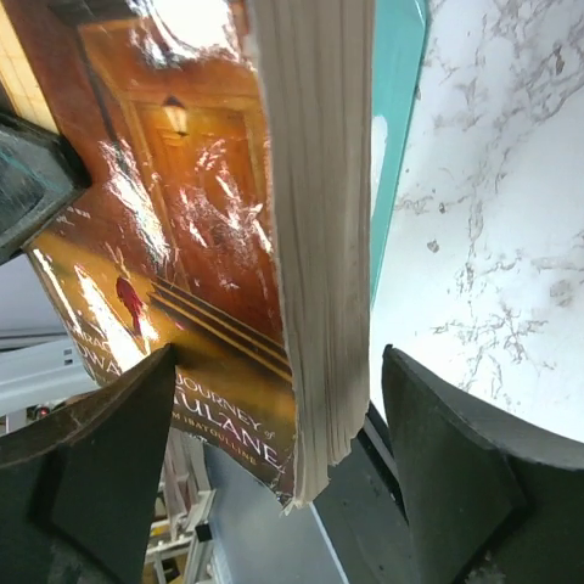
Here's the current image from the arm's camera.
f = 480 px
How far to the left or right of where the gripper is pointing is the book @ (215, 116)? 0.010m to the left.
